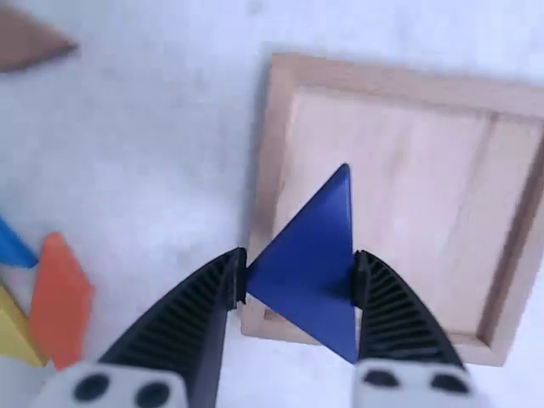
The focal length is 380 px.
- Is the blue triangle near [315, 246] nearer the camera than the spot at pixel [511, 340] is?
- Yep.
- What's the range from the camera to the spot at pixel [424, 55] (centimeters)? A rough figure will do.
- 14 centimeters.
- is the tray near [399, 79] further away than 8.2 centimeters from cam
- Yep.
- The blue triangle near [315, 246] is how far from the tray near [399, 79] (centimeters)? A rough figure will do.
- 7 centimeters.
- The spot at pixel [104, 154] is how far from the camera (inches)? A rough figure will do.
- 6 inches.
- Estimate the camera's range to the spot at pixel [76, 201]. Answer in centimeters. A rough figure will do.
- 17 centimeters.
